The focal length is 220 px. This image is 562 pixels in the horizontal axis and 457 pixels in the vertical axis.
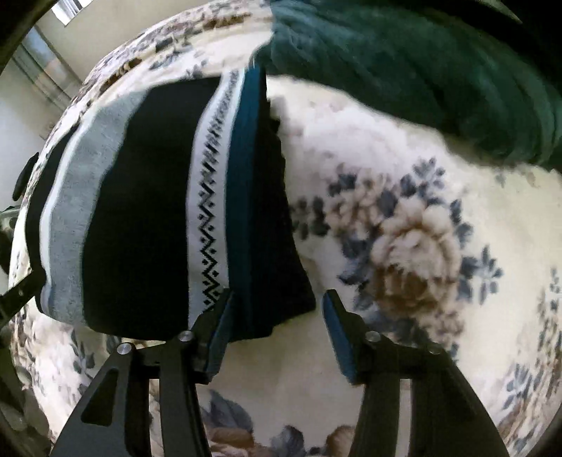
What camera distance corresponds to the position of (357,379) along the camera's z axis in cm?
6.1

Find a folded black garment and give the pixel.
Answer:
(281,218)
